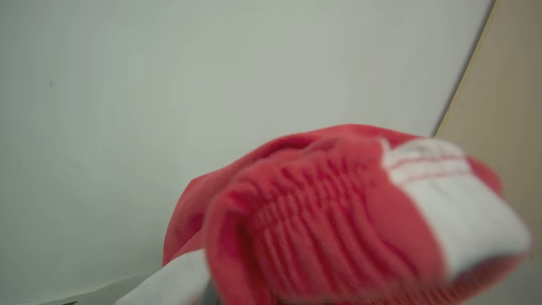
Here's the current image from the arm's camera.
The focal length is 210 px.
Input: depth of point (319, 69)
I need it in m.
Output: About 0.431 m
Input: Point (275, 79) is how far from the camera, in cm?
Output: About 41.4 cm
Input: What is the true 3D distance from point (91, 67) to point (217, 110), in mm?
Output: About 218 mm
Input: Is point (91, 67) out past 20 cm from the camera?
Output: Yes
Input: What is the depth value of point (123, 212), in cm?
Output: About 45.9 cm
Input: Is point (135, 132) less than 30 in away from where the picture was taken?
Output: Yes
